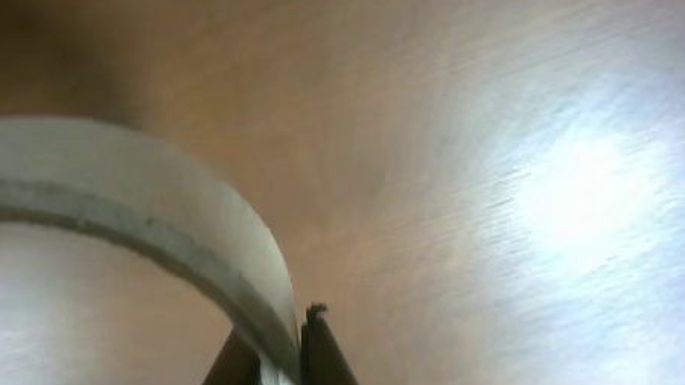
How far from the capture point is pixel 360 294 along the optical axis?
0.189 meters

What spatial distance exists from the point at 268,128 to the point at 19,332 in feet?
0.418

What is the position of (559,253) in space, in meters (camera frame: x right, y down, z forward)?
(0.077, 0.022, 0.190)

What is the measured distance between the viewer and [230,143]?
15.5 cm

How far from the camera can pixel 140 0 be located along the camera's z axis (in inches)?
5.18

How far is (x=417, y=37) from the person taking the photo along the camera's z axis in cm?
14.7

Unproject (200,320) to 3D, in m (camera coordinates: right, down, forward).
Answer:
(-0.054, 0.048, 0.186)

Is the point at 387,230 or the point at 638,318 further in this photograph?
the point at 638,318

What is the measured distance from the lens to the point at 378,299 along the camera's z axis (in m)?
0.190

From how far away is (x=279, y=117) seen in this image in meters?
0.153

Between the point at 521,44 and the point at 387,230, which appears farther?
the point at 387,230

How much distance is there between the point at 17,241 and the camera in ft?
0.529

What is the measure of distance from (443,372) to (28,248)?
6.56 inches

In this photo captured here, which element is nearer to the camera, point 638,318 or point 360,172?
point 360,172

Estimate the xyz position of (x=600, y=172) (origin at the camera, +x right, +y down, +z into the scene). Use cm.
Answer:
(8.6, -0.7, 17.7)

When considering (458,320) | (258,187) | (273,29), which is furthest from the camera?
(458,320)

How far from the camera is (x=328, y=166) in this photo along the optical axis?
163 millimetres

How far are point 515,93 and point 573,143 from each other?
28 millimetres

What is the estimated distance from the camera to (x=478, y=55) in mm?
152

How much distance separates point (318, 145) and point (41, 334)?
5.12 inches

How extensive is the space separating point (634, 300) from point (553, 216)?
0.054 m

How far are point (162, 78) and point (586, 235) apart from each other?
156 millimetres

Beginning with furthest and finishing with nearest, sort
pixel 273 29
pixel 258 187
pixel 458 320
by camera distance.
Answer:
pixel 458 320 > pixel 258 187 > pixel 273 29
